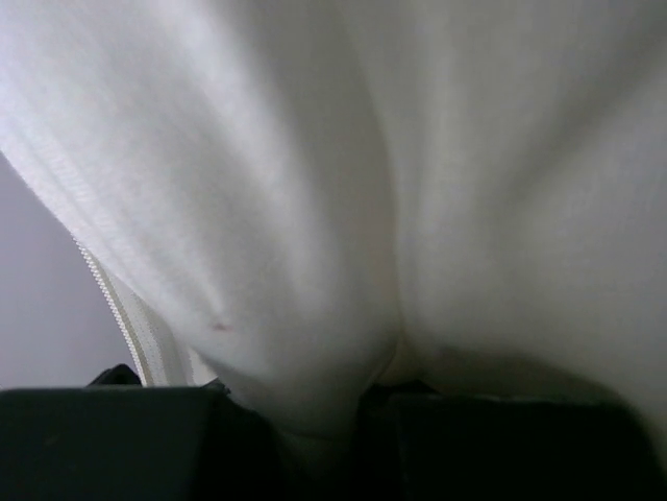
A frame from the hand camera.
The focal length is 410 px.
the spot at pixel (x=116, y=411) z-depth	3.3 centimeters.
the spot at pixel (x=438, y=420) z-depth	3.3 centimeters.
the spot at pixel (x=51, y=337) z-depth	56.5 centimeters.
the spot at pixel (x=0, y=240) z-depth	50.9 centimeters.
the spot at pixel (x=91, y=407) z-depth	3.3 centimeters.
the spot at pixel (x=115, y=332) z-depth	60.5 centimeters.
